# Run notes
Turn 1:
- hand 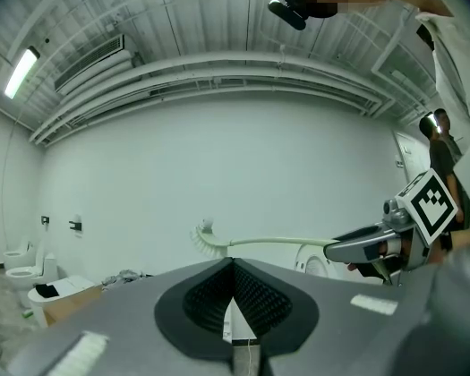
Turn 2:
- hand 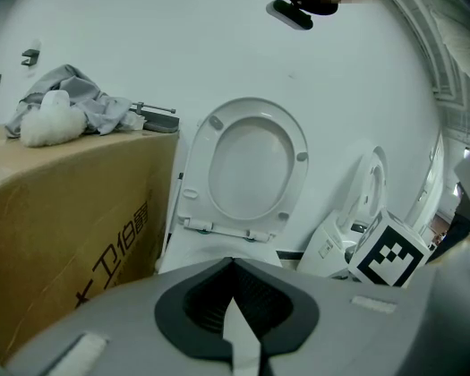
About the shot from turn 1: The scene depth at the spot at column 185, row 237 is 98.3 centimetres.
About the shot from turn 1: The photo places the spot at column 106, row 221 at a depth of 98.4 centimetres.
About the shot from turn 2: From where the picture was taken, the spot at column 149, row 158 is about 30.6 centimetres away.
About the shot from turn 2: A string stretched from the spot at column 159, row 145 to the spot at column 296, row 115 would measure 56.3 centimetres.
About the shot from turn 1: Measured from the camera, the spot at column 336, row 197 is 110.2 centimetres away.
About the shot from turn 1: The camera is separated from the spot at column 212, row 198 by 106.5 centimetres.
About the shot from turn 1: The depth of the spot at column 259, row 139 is 120.8 centimetres.
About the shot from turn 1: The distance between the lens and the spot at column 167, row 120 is 126.0 centimetres.
